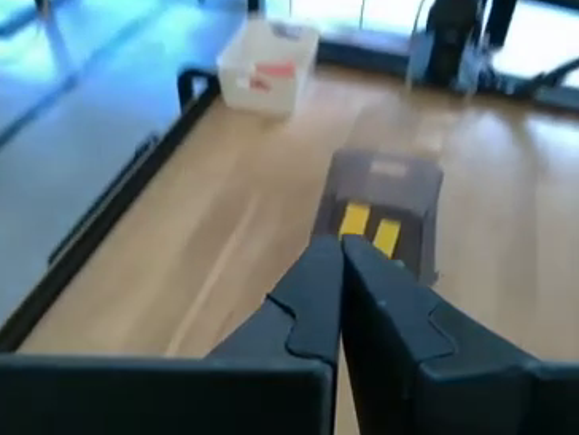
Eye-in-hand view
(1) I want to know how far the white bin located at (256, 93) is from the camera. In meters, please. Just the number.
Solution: 0.843
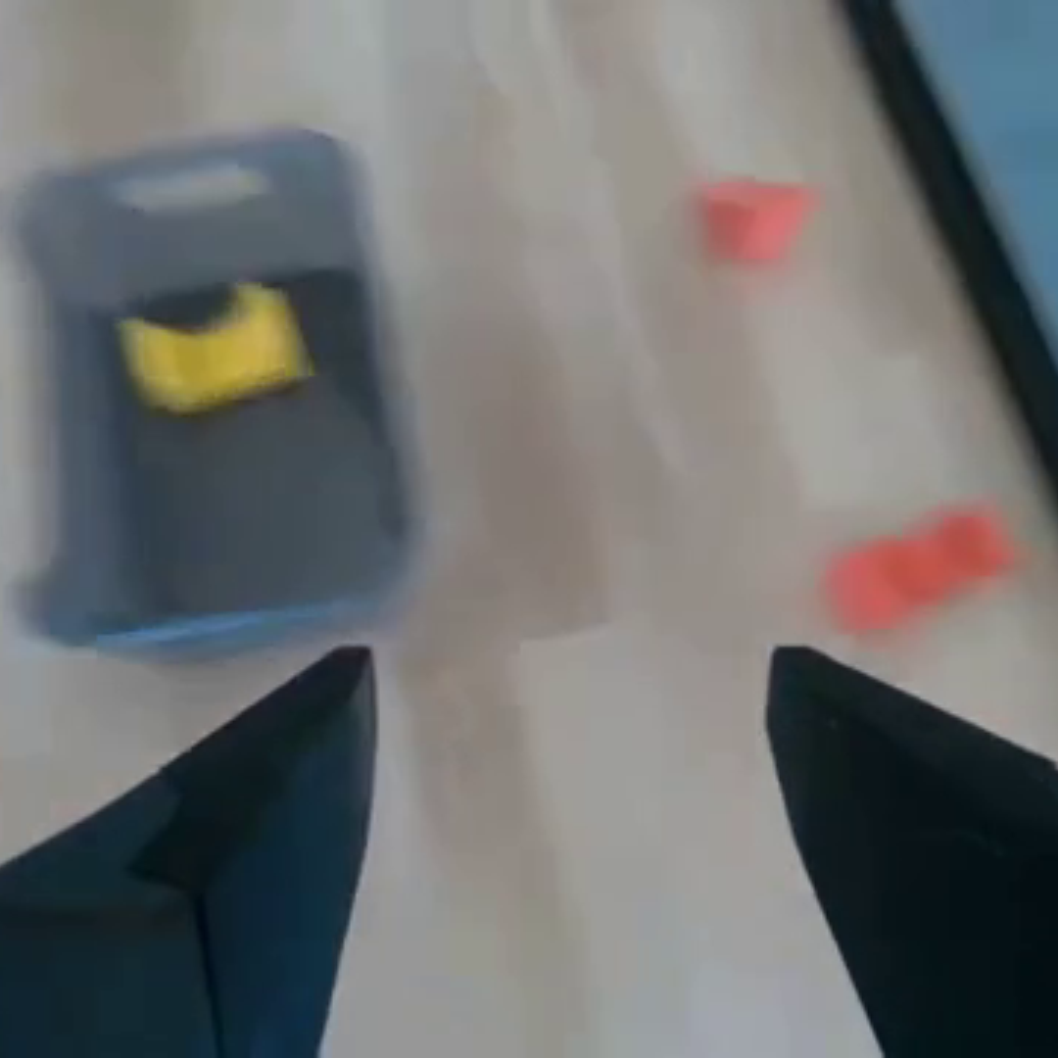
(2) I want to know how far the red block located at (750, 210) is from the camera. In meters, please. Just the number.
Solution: 0.432
